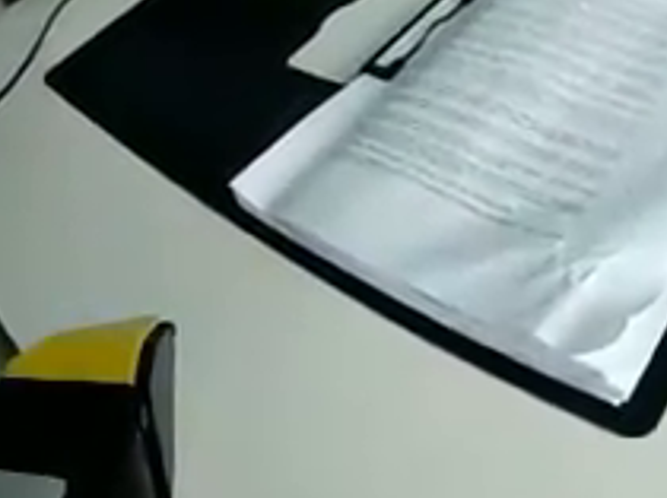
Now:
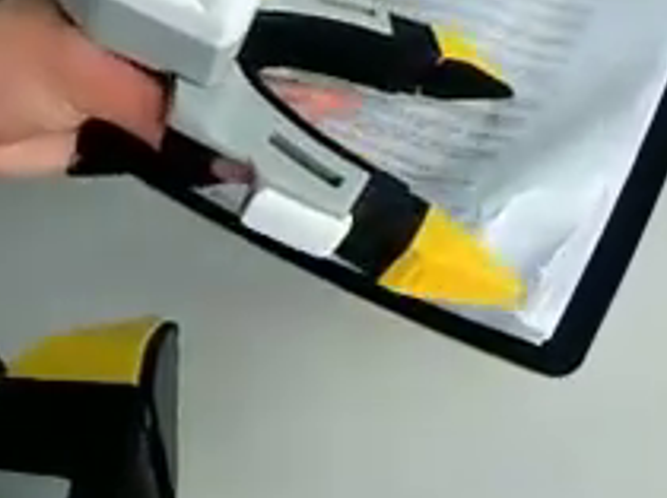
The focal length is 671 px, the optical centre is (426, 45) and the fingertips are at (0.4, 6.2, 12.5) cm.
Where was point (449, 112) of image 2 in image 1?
[528, 155]
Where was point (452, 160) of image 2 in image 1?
[533, 205]
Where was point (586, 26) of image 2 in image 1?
[666, 80]
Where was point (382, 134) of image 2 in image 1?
[458, 171]
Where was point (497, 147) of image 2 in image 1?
[580, 200]
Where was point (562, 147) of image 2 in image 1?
[647, 207]
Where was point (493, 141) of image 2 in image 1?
[576, 192]
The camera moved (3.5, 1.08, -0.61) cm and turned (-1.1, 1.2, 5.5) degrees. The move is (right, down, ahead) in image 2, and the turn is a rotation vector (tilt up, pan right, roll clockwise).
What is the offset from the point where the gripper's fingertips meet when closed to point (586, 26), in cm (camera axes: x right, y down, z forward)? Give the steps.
Same point in image 1: (666, 80)
Lens distortion: too large to triangulate
Depth by eye ≈ 33.9 cm
Right of the camera = (x − centre x) × depth / focal length = (586 − 426) × 33.9 / 671 = 8.1 cm
Down from the camera = (y − centre y) × depth / focal length = (26 − 45) × 33.9 / 671 = -1.0 cm
Offset = (right, down, depth) − fingertips = (8.1, -1.0, 33.9) − (0.4, 6.2, 12.5) = (7.7, -7.2, 21.4) cm
If I closed now, would that point be between the fingertips? no
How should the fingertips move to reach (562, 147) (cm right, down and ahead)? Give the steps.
Same point in image 1: (647, 207)
Lens distortion: too large to triangulate
Depth by eye ≈ 27.6 cm
Right of the camera = (x − centre x) × depth / focal length = (562 − 426) × 27.6 / 671 = 5.6 cm
Down from the camera = (y − centre y) × depth / focal length = (147 − 45) × 27.6 / 671 = 4.2 cm
Offset = (right, down, depth) − fingertips = (5.6, 4.2, 27.6) − (0.4, 6.2, 12.5) = (5.2, -2.0, 15.1) cm
If I closed now, would that point be between the fingertips? no
